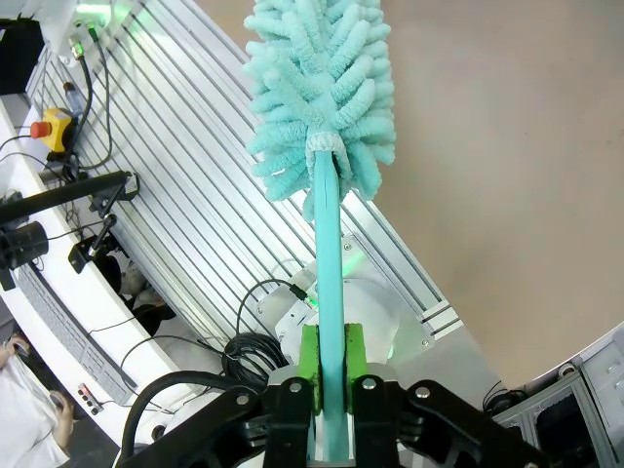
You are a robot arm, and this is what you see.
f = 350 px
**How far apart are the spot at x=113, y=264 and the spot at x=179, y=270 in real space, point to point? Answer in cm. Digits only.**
15.8

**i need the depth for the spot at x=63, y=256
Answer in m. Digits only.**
0.623

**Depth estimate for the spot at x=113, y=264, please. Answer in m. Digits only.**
0.663

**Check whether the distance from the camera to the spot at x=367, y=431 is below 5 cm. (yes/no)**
No

